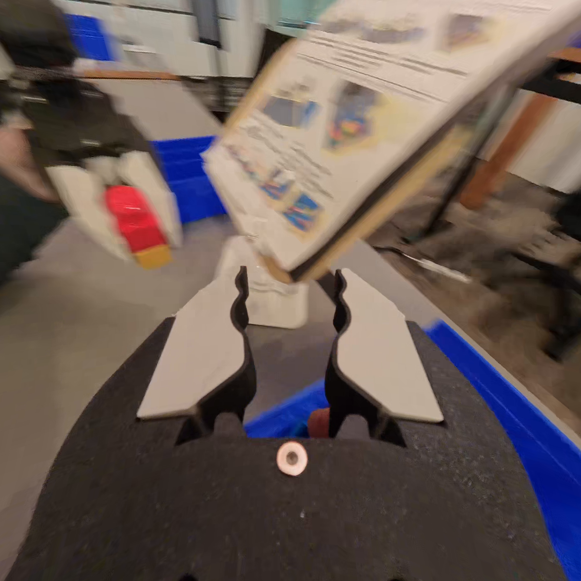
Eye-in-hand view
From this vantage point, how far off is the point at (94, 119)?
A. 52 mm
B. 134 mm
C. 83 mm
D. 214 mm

D. 214 mm

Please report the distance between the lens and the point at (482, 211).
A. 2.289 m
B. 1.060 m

A. 2.289 m

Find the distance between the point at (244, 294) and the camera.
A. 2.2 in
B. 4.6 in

B. 4.6 in

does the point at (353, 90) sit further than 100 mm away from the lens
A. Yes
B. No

A. Yes

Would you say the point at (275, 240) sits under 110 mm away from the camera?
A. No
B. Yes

A. No

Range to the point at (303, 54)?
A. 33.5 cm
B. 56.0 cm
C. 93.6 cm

A. 33.5 cm

